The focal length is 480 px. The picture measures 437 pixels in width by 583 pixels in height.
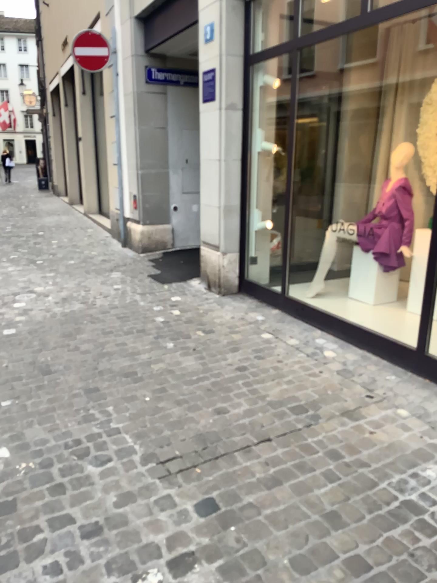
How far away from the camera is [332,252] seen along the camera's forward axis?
4.43 meters

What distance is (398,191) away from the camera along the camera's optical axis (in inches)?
162

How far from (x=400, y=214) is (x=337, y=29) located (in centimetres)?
158

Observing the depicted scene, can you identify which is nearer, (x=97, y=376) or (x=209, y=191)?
(x=97, y=376)

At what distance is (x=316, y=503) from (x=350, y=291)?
2.70 metres

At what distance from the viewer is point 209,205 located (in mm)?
4684

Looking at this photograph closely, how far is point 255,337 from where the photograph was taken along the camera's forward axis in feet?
12.2

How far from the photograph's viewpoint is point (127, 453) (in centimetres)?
230

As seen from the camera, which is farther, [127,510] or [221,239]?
[221,239]

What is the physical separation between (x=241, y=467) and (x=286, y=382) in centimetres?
89

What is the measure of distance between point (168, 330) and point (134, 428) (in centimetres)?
145

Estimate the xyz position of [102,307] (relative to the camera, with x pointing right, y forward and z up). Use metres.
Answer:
(-1.08, 4.48, -0.21)

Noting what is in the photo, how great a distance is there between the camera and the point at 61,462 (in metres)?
2.24

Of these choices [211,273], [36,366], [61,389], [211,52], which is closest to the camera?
[61,389]

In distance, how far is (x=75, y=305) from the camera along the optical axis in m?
4.54

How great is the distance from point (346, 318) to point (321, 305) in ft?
1.39

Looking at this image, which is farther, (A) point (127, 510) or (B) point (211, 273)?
(B) point (211, 273)

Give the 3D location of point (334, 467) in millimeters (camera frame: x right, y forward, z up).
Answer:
(529, 2166, -822)

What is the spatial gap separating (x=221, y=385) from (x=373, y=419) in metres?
0.92

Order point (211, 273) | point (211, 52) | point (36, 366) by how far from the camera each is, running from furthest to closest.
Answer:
point (211, 273), point (211, 52), point (36, 366)

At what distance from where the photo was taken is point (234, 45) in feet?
14.1

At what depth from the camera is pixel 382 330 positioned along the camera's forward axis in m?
3.54

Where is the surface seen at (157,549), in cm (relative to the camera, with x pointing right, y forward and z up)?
(-22, 173, -95)
